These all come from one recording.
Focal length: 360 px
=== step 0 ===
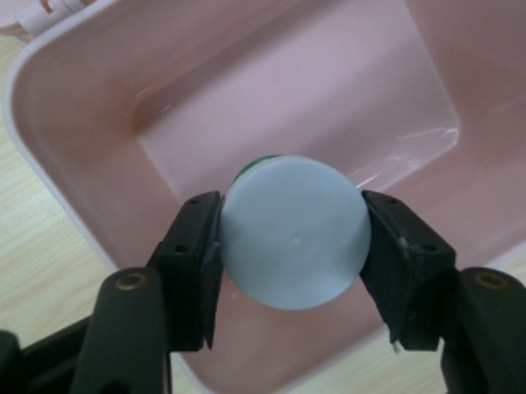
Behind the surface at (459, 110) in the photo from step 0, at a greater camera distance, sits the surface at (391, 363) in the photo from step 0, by 4.3 centimeters.
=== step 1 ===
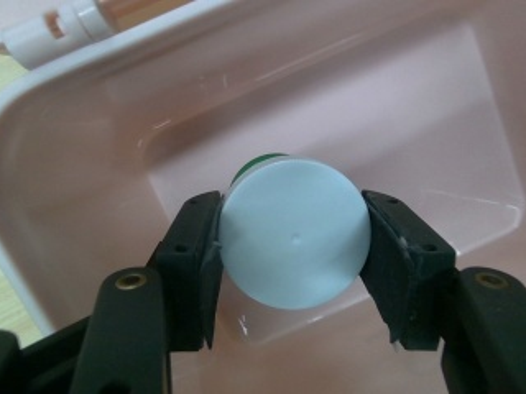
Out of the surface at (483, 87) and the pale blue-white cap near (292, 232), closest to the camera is the pale blue-white cap near (292, 232).
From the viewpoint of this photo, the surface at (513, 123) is 20.8 centimeters away.
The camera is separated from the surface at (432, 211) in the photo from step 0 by 21.5 centimeters.
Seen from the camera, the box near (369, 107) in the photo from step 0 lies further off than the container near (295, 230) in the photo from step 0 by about 16.0 centimeters.
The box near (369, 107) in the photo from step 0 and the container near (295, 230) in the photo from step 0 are 18.7 centimeters apart.
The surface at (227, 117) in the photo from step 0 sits 24.4 centimeters from the camera.
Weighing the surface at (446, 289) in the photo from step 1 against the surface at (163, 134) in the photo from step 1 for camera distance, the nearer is the surface at (446, 289) in the photo from step 1.
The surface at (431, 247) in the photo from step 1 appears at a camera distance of 7.6 centimeters.
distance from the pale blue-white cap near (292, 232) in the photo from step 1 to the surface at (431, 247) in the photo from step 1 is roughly 3.3 centimeters
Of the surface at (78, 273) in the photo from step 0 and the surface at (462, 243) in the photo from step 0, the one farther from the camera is the surface at (78, 273) in the photo from step 0.
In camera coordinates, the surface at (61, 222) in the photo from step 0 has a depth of 24.7 centimeters.
